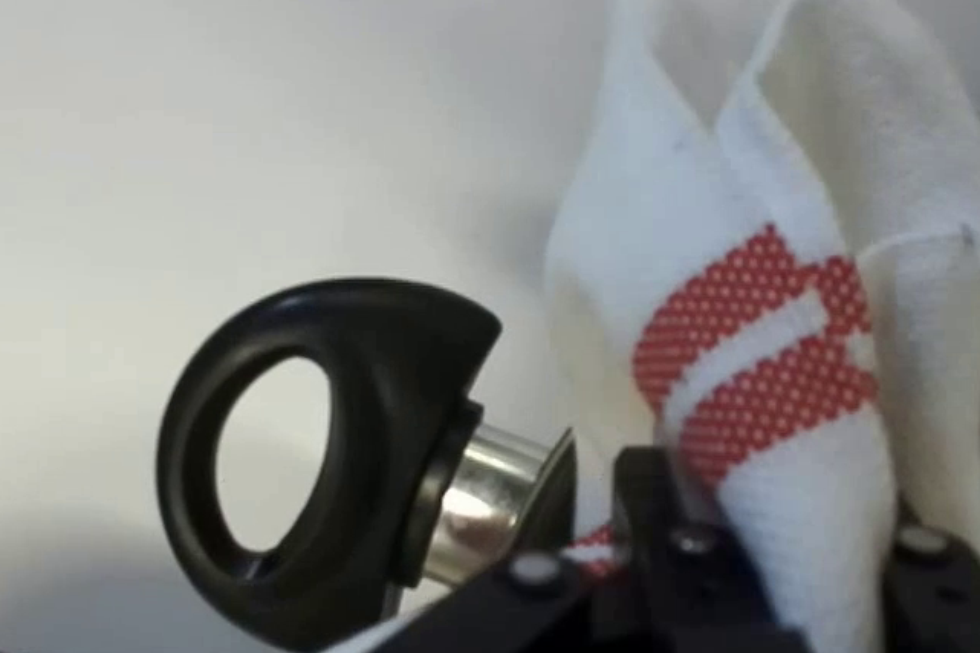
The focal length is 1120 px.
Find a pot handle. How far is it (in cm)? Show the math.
Pixel: (398, 337)
Endpoints: (243, 625), (374, 279)
Size in the image = sqrt((374 - 243)^2 + (625 - 279)^2) = 370 px
Actual size: about 7.9 cm
Distance from the camera = focal length * actual size / size in the image = 1120 * 7.9 / 370 = 23.9 cm
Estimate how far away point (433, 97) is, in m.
0.31
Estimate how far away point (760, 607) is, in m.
0.12
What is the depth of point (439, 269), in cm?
32.3
